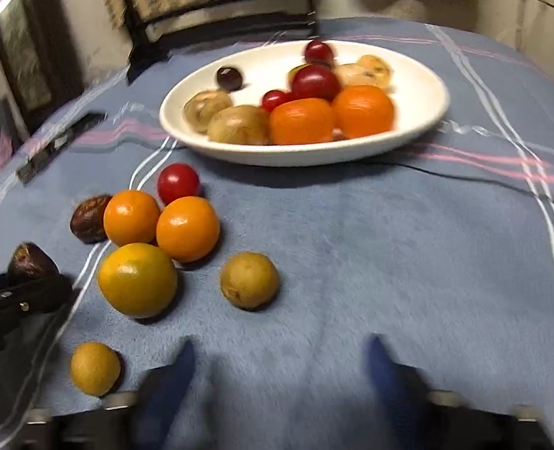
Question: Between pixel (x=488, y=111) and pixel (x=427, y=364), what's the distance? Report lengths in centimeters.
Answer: 25.5 cm.

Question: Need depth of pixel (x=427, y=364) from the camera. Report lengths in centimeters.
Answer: 10.7 cm.

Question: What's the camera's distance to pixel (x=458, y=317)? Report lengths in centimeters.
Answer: 11.8 cm.

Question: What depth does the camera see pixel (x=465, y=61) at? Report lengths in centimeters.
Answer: 31.7 cm.

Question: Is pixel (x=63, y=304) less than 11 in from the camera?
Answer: Yes.

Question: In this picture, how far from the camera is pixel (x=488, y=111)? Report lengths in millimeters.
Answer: 228 mm.

